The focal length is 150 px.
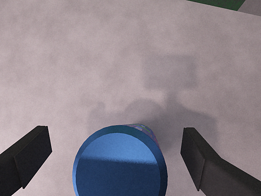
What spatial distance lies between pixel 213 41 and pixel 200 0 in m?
0.456

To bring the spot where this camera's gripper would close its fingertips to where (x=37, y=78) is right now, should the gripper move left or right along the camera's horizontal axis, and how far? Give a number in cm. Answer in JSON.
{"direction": "left", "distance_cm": 13.9}

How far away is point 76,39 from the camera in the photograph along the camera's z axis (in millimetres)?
249

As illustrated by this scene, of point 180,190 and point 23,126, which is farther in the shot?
point 23,126

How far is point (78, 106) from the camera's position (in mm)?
230

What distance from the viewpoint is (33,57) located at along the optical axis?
25.3 cm

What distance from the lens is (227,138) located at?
0.198 metres

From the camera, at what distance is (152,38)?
23.2 centimetres

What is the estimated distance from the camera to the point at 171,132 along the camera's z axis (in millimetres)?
208

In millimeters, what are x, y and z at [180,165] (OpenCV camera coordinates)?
(65, 88, 200)

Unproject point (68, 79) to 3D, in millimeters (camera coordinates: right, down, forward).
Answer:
(-96, -29, 239)

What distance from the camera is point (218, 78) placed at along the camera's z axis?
21.1 cm

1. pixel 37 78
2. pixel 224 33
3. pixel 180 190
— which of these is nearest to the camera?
pixel 180 190

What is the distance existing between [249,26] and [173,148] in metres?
0.202

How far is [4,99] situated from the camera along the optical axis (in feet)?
0.813

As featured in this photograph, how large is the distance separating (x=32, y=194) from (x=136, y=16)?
12.02 inches

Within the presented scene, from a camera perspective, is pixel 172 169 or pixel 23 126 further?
pixel 23 126

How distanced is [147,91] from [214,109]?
94 mm

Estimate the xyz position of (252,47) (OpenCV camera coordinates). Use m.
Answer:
(0.169, -0.069, 0.212)

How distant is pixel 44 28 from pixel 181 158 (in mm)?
295

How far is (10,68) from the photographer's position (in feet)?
0.838

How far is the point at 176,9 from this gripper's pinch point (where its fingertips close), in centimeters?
22.3

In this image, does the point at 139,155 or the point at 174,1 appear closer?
the point at 139,155

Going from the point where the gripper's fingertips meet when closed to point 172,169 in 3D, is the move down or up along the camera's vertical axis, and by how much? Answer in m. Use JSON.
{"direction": "down", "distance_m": 0.064}

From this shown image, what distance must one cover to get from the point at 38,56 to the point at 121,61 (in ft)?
0.456

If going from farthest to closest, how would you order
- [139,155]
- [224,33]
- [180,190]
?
1. [224,33]
2. [180,190]
3. [139,155]

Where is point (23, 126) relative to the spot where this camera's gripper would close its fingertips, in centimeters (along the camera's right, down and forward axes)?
(-15.5, 1.5, 13.1)
